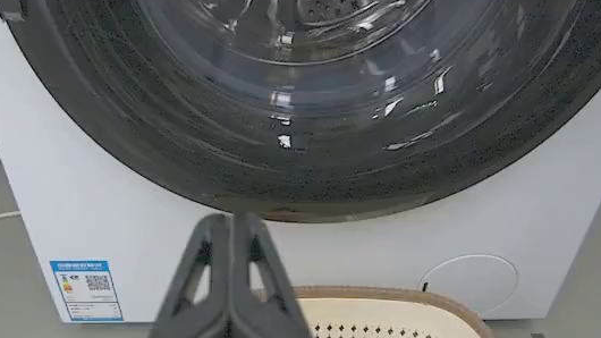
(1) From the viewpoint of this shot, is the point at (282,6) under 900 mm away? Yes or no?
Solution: Yes
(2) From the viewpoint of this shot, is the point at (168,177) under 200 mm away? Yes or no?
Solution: No
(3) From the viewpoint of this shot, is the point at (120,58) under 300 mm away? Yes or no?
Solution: No
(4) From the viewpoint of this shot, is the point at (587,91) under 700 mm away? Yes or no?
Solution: Yes
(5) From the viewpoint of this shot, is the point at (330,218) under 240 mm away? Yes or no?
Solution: No
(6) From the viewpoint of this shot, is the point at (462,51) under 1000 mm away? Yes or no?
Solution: Yes
